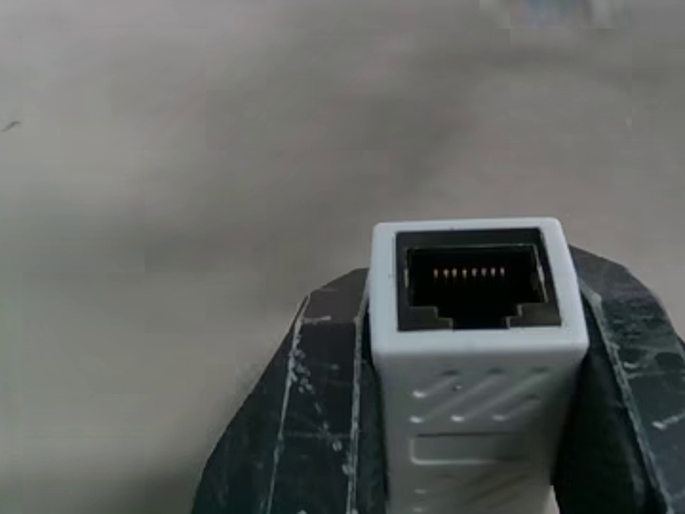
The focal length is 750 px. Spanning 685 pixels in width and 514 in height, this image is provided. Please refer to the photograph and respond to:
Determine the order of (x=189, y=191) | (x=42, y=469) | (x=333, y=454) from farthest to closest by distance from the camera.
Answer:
(x=189, y=191) > (x=42, y=469) > (x=333, y=454)

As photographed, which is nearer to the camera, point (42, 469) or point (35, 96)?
point (42, 469)

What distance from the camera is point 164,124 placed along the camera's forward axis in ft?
0.48

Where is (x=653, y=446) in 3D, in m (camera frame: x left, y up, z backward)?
(-0.026, -0.016, -0.061)

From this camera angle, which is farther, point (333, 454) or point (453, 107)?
point (453, 107)

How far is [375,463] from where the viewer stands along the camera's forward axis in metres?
0.07

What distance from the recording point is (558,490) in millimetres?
80

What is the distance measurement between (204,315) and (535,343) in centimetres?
5.8

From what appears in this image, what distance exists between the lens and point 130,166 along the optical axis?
13.8cm

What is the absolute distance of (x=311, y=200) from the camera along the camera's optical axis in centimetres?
13.1

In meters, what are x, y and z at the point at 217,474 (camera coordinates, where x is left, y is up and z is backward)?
(0.010, -0.018, -0.064)

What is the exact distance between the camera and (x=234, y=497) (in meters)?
0.06

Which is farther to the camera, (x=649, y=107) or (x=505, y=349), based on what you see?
(x=649, y=107)

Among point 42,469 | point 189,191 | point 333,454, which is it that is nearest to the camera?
point 333,454

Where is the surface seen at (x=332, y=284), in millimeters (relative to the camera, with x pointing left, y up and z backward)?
(1, -3, -87)

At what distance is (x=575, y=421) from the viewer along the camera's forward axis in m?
0.07

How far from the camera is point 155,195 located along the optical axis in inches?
5.20

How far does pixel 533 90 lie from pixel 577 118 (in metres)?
0.01

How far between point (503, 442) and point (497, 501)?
0.01m

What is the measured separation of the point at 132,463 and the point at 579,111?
104 mm

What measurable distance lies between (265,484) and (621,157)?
10.2 centimetres

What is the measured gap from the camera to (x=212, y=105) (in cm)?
14.9
